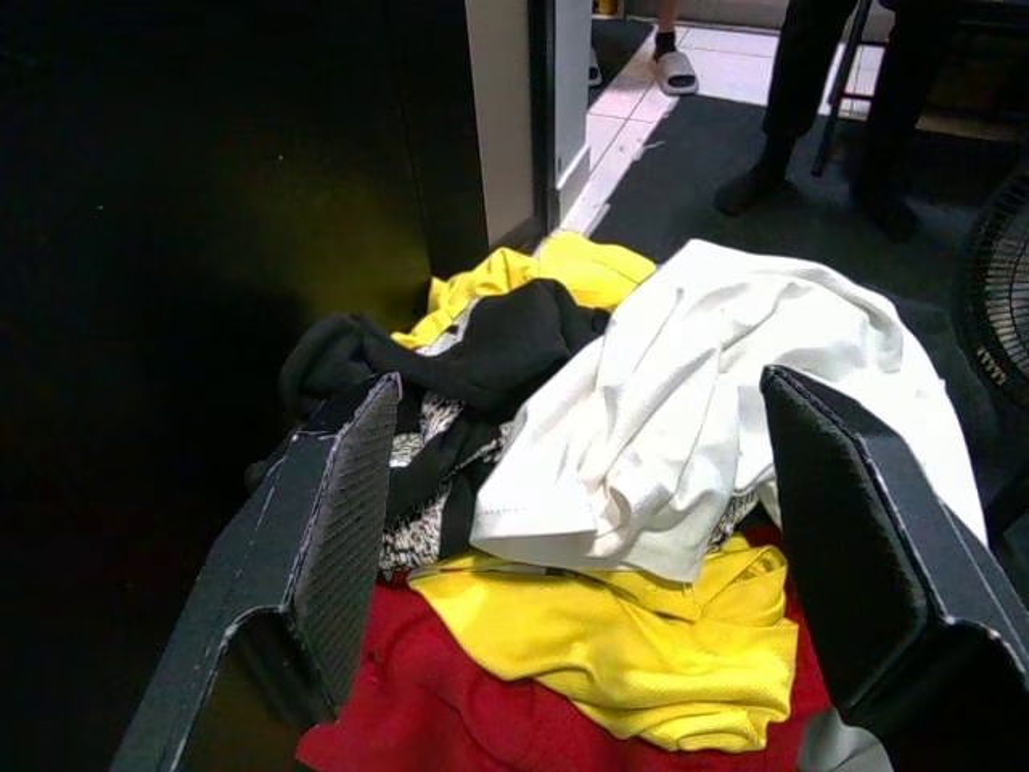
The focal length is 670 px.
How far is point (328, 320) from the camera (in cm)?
30.9
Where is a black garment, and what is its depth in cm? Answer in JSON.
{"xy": [523, 333], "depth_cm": 30.0}
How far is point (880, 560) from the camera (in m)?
0.07
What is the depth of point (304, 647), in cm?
7.0
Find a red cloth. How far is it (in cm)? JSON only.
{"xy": [426, 708], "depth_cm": 30.1}
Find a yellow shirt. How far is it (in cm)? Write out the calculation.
Pixel: (677, 666)
Edge pixels: (477, 661), (796, 640)
Size in the image = sqrt((796 - 477)^2 + (661 - 640)^2) = 320 px
Actual size ≈ 14.8 cm
Depth = focal length * actual size / size in the image = 670 * 14.8 / 320 = 31.0 cm
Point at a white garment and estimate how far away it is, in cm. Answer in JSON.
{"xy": [627, 459], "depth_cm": 26.6}
